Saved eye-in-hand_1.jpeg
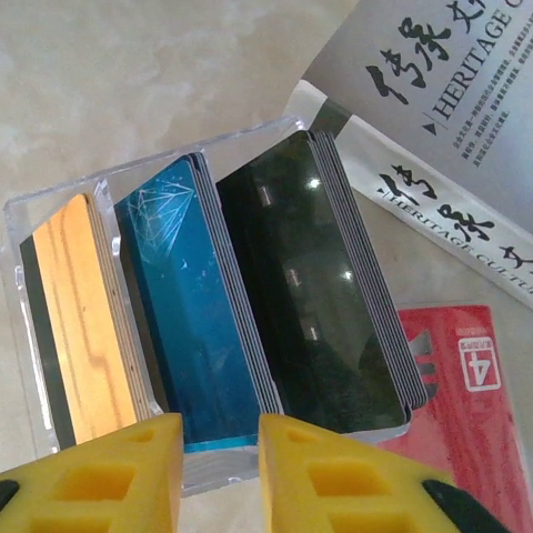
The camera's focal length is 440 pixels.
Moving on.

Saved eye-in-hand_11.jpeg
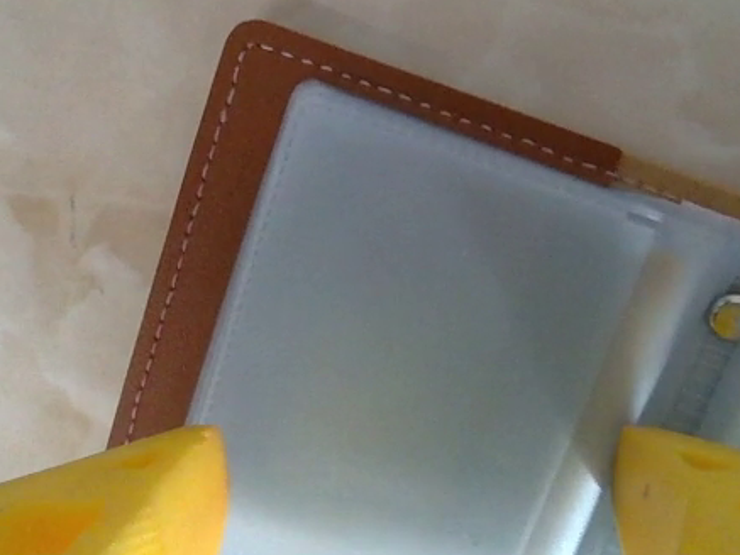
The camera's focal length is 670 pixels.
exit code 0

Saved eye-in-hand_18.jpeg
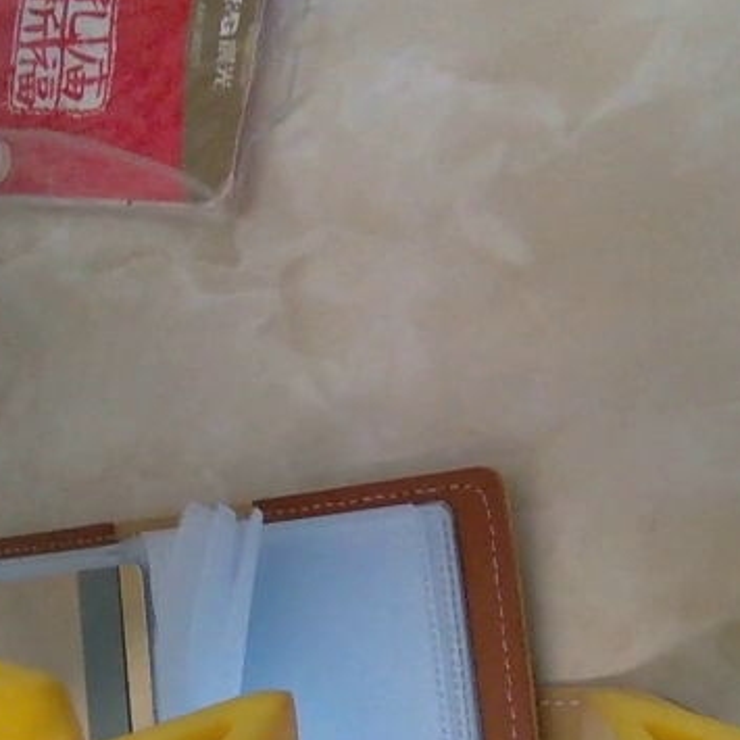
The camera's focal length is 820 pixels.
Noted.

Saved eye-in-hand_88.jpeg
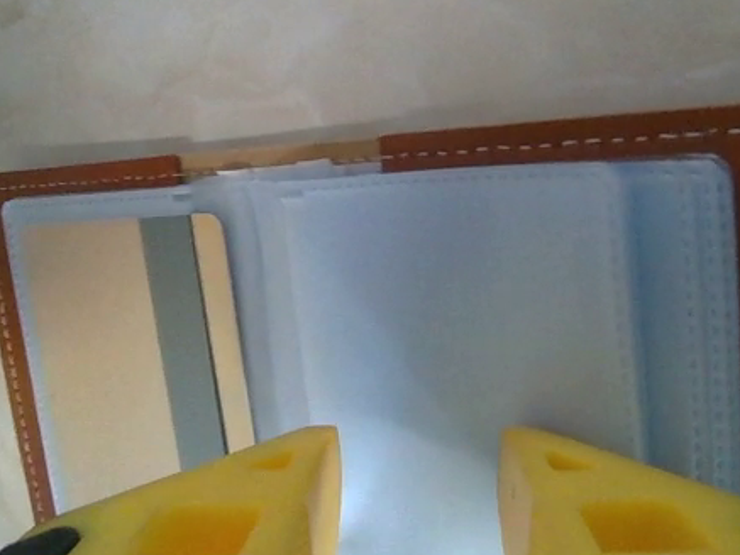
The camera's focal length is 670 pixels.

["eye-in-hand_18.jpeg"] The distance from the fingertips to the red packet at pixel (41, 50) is 8 inches.
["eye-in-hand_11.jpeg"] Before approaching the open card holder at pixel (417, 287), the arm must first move 0 inches to the left and 1 inch up.
